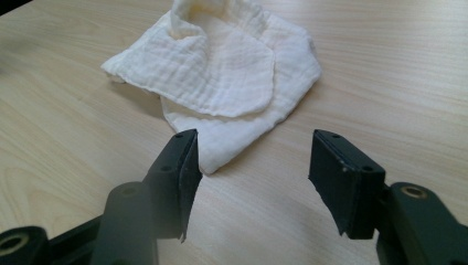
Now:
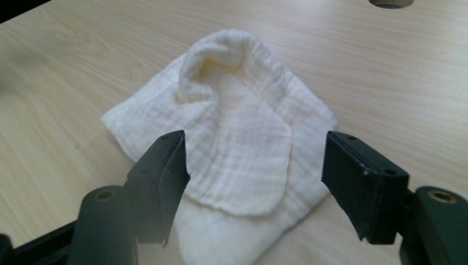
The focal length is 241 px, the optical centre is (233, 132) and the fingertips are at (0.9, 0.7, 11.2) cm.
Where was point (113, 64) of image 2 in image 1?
[105, 37]
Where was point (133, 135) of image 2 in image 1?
[133, 66]
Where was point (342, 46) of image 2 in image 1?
out of view
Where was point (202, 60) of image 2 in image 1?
[189, 1]
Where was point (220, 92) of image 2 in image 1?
[208, 32]
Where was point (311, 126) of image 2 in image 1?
[290, 43]
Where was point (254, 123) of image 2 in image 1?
[241, 51]
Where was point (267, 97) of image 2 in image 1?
[250, 30]
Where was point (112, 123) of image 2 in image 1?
[112, 67]
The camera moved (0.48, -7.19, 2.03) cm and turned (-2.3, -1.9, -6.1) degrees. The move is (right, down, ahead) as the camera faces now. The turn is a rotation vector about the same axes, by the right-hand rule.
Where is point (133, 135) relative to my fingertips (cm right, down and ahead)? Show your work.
In image 1: (133, 66)
Lens distortion: small
With the camera's turn undone = (133, 66) rotated by (2.3, 1.9, 6.1) degrees = (149, 47)
Disparity in y = 47 - 135 = -88 px
Pixels from centre = 47 - 132 = -85 px
Depth = (focal length · move down - pixels from centre · move ahead) / disparity = (241 · (-7.19) - (-85) · 2.03) / (-88) = (-1732.79 - (-172.55)) / (-88) = -1560.24 / (-88) = 17.7 cm
Right of the camera = (x - centre x) · depth / focal length = (133 - 233) · 17.7 / 241 = -7.3 cm
Down from the camera = (y - centre y) · depth / focal length = (135 - 132) · 17.7 / 241 = 0.2 cm
From the fingertips = (right, down, depth) - fingertips = (-7.3, 0.2, 17.7) - (0.9, 0.7, 11.2) = (-8.2, -0.5, 6.5) cm
Would the fingertips close on that exact spot? no
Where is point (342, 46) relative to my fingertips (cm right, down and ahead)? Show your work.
In image 1: out of view, so can't triangulate
Depth ≈ 25.3 cm
Right of the camera ≈ 11.6 cm
Down from the camera ≈ -9.0 cm
From the fingertips = (right, down, depth) - fingertips = (11.6, -9.0, 25.3) - (0.9, 0.7, 11.2) = (10.7, -9.7, 14.1) cm
Would the fingertips close on that exact spot? no
